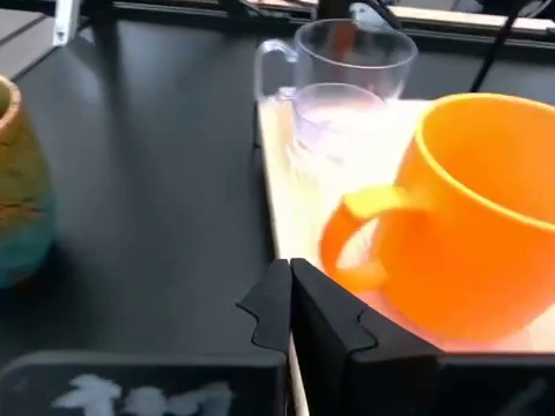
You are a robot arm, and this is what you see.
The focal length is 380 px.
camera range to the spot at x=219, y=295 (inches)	9.5
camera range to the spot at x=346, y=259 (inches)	8.7
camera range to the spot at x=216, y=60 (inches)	19.0
